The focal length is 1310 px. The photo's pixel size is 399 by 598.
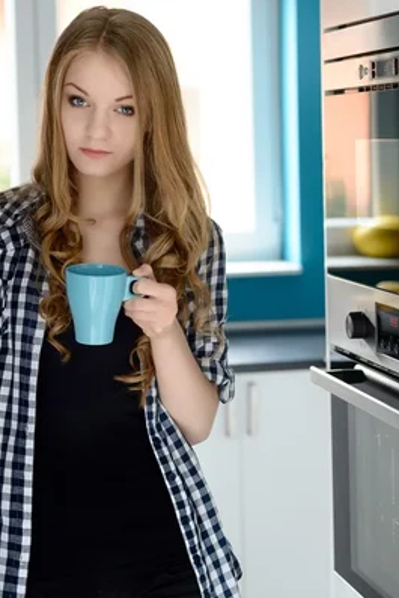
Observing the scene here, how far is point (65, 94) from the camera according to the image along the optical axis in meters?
1.77

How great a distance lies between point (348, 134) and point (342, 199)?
11cm

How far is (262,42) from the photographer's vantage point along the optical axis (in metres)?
3.98

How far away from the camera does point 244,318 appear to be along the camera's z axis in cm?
396

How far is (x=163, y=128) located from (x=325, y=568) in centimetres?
190

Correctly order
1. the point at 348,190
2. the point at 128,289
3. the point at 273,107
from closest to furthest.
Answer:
the point at 128,289
the point at 348,190
the point at 273,107

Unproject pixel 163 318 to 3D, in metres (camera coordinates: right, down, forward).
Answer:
(-0.05, 0.02, 1.66)

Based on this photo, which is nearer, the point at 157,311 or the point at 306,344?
the point at 157,311

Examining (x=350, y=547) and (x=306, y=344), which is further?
(x=306, y=344)

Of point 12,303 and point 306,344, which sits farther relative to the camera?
point 306,344

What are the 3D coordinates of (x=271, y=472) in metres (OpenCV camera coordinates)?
(0.18, 0.44, 3.33)

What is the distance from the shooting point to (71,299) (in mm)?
1586

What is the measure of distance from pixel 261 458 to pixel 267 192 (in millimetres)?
1019

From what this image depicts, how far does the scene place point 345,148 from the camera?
80.5 inches

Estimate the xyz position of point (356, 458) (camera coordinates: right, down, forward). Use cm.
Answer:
(25, 26, 213)

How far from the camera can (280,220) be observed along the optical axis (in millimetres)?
4046

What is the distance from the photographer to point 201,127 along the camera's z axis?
4030 millimetres

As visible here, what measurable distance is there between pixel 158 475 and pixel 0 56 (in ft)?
7.77

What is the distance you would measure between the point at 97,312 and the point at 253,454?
71.2 inches

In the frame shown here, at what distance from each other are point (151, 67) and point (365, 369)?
2.00 ft

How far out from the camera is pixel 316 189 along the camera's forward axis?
12.8 ft

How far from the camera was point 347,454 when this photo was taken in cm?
215

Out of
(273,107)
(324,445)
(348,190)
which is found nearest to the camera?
(348,190)
